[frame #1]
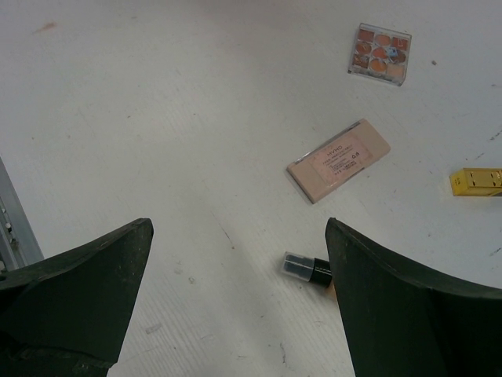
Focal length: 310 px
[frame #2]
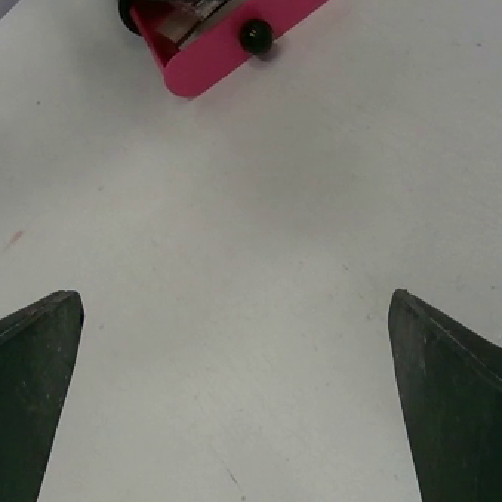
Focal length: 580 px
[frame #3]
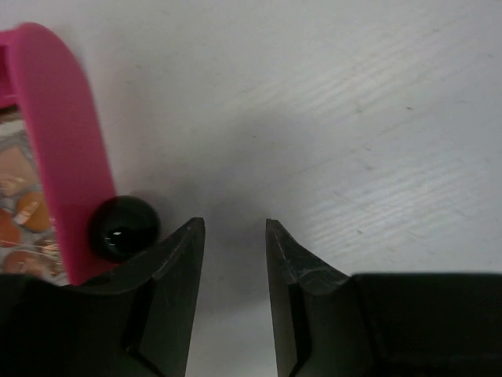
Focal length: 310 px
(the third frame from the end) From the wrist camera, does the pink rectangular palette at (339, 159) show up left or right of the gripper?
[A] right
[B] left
[A] right
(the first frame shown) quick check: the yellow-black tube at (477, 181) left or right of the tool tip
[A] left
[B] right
[B] right
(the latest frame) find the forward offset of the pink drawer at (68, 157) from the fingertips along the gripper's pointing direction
0.008 m
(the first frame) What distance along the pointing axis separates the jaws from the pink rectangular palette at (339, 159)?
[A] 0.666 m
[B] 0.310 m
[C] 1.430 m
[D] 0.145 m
[D] 0.145 m
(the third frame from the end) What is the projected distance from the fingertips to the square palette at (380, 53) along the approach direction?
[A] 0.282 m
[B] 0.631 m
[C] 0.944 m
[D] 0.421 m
[A] 0.282 m
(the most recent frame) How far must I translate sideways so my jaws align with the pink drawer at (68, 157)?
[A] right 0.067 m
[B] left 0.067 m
[B] left 0.067 m
